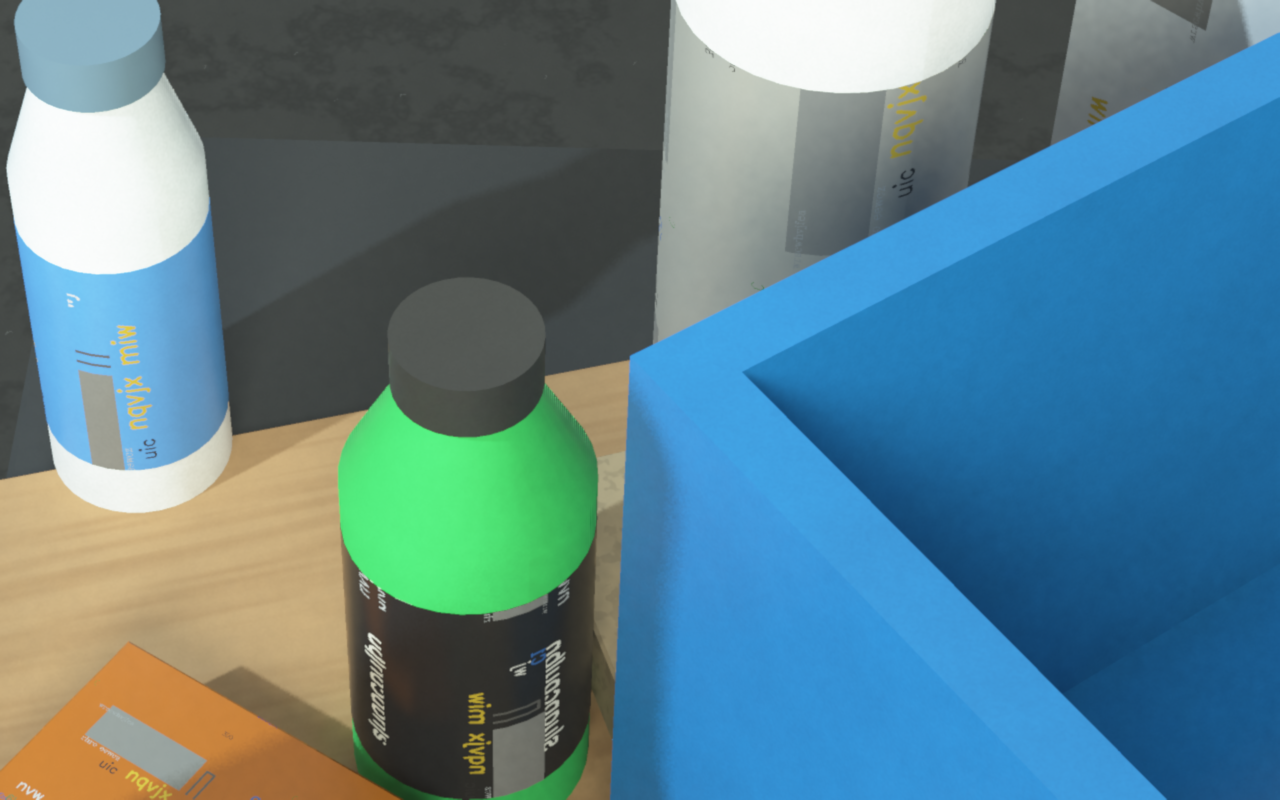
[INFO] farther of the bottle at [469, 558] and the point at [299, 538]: point at [299, 538]
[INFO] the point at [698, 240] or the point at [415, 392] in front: point at [415, 392]
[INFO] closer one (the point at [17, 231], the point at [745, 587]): point at [745, 587]
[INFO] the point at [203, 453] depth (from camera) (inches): 28.1
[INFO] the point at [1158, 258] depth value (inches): 23.1
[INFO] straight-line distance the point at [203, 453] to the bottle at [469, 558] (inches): 5.6
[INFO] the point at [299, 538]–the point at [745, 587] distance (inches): 8.4
